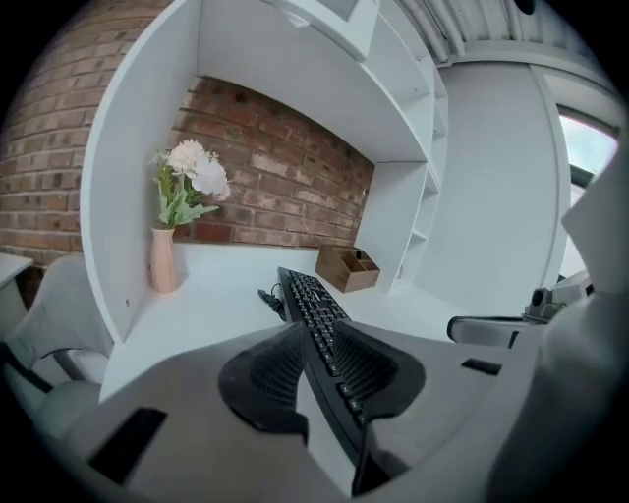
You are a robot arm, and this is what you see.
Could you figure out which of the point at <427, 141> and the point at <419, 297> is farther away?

the point at <419, 297>

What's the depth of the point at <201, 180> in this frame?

around 0.194 m

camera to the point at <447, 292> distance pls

around 0.573 m

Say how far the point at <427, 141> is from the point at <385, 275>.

around 0.532 m

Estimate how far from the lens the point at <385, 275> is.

around 0.546 m

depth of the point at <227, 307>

around 0.269 m

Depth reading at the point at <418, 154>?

around 0.403 m

